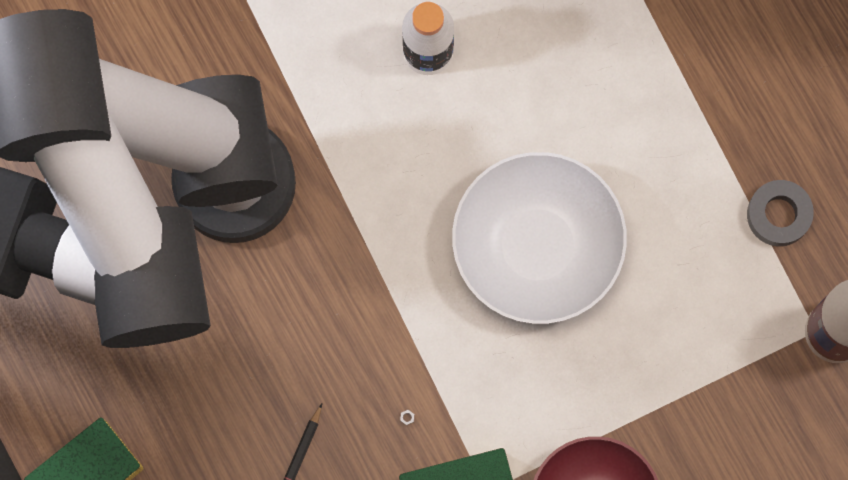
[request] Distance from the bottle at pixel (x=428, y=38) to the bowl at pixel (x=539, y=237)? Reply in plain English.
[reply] The distance separating the bowl at pixel (x=539, y=237) and the bottle at pixel (x=428, y=38) is roughly 0.8 ft.
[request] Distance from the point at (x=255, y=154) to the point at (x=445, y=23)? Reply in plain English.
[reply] The distance separating the point at (x=445, y=23) and the point at (x=255, y=154) is roughly 0.8 ft.
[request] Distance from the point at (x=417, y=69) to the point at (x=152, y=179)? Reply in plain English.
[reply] The distance separating the point at (x=152, y=179) and the point at (x=417, y=69) is roughly 0.9 ft.
